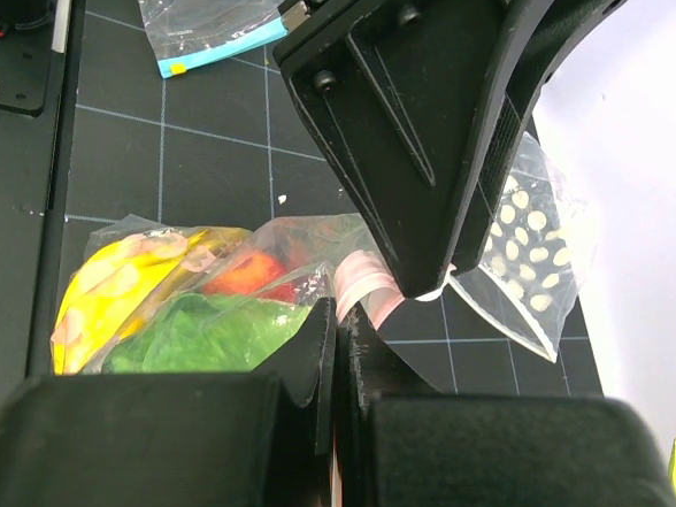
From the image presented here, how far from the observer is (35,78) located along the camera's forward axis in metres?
0.37

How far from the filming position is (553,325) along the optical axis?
554 mm

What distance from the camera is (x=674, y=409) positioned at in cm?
59.0

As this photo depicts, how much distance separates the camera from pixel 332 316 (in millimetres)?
120

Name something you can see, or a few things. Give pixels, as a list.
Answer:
- small red fruit [247,273]

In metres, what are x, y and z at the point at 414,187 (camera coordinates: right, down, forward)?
(0.023, -0.019, 0.134)

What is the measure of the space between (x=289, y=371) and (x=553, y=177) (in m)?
0.69

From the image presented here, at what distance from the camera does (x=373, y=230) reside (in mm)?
142

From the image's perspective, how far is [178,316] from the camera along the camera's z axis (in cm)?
20.9

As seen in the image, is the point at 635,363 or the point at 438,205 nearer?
the point at 438,205

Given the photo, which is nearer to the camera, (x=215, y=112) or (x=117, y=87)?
(x=117, y=87)

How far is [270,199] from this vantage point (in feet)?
1.52

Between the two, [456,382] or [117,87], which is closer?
[117,87]

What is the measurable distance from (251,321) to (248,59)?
0.40 m

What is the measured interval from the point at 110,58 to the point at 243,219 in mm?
192

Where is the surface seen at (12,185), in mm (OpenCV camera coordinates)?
(-248, -52, 344)

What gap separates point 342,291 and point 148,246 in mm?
203

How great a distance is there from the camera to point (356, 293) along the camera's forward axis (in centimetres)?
13.7
